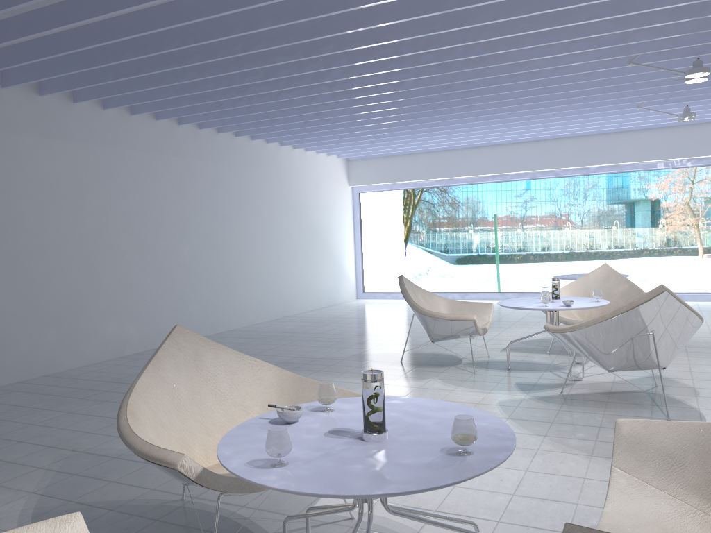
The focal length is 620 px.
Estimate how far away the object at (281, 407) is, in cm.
190.1
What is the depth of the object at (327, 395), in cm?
199.5
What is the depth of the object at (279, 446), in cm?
153.0
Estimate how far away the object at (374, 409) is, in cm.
170.0
